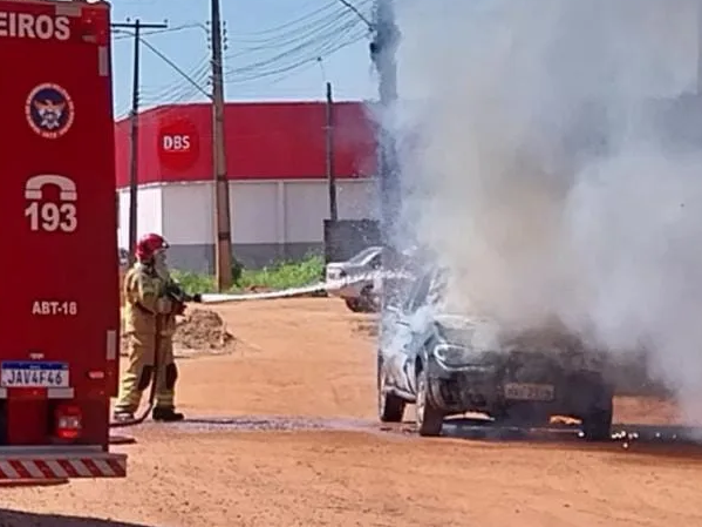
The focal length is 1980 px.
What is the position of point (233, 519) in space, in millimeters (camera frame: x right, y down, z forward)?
(-742, 1619, 12528)

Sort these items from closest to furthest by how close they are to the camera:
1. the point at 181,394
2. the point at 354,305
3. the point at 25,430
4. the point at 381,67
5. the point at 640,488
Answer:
the point at 25,430
the point at 640,488
the point at 181,394
the point at 381,67
the point at 354,305

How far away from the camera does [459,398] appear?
17636mm

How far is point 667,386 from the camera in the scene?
61.6 ft

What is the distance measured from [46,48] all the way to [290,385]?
15936mm

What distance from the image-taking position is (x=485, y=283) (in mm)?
18279

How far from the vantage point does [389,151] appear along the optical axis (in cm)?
2685

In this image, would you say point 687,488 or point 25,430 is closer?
point 25,430

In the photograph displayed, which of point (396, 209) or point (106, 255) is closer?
point (106, 255)

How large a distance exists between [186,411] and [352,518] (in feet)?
32.0

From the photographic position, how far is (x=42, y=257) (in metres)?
10.8

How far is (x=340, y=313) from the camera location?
43859mm

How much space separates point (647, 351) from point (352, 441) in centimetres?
277

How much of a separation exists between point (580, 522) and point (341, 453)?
15.1 feet

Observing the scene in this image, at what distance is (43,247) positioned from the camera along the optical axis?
10.8 m

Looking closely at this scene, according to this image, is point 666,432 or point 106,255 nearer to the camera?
point 106,255

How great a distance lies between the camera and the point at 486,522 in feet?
40.9

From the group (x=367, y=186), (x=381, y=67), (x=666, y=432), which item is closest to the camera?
(x=666, y=432)

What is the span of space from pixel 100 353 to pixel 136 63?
59.2 meters

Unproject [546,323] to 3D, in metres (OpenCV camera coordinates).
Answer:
(1.74, 0.53, 17.69)

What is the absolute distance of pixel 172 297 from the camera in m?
19.2

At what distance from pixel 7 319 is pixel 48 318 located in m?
0.23

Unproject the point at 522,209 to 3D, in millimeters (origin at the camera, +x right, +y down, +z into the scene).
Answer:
(1627, -514, 18915)
